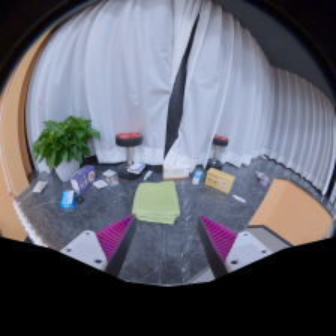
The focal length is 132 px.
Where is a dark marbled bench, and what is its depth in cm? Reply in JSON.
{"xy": [165, 255], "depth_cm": 37.9}
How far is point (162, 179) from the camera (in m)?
0.83
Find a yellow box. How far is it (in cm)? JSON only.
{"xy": [221, 180], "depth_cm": 74.3}
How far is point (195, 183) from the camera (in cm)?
81.1
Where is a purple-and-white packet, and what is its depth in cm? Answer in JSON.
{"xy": [83, 177], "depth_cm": 60.2}
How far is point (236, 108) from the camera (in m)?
0.85
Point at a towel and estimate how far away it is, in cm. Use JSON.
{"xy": [156, 203], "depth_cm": 55.8}
